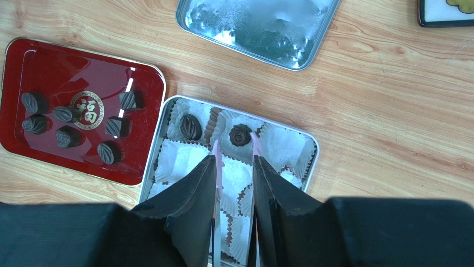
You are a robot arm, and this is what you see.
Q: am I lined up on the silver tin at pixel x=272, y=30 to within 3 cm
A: No
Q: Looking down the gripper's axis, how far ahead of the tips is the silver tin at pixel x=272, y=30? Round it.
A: 21 cm
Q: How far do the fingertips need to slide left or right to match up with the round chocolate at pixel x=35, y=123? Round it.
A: Left 28 cm
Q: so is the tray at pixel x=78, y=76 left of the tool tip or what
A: Yes
